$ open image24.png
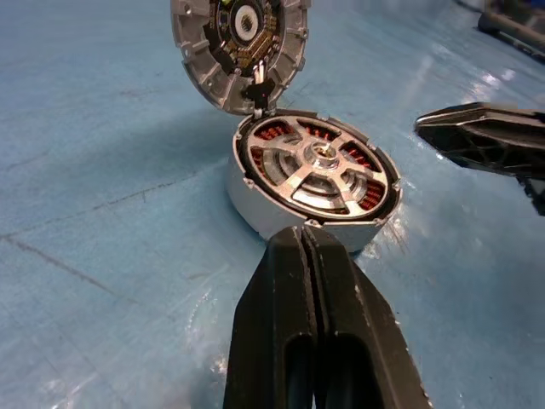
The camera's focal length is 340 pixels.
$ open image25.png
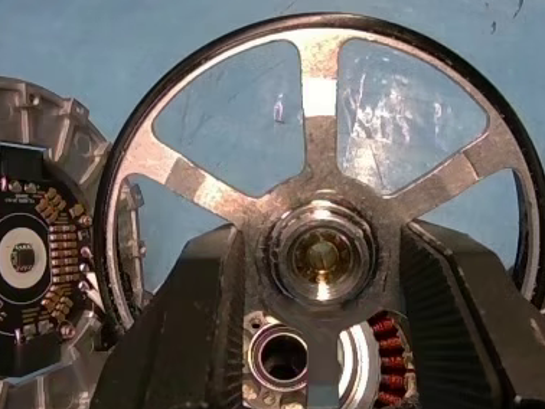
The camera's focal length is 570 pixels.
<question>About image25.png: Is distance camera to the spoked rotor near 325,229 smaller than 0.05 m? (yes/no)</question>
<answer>no</answer>
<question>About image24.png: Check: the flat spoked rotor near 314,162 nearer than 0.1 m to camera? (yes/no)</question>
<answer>no</answer>
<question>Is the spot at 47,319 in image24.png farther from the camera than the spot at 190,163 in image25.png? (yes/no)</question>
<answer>yes</answer>
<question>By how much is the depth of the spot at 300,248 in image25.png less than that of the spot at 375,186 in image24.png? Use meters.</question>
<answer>0.087 m</answer>
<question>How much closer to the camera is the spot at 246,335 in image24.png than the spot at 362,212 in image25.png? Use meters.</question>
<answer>0.035 m</answer>
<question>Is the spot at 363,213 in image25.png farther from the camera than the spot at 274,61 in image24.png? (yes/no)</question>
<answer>no</answer>
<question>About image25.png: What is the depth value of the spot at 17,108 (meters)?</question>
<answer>around 0.141 m</answer>
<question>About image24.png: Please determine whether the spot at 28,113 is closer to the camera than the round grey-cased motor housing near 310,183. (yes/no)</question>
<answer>no</answer>
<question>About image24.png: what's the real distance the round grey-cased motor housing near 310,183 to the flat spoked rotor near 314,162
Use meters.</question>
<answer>around 0.015 m</answer>
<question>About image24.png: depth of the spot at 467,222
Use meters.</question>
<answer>around 0.240 m</answer>
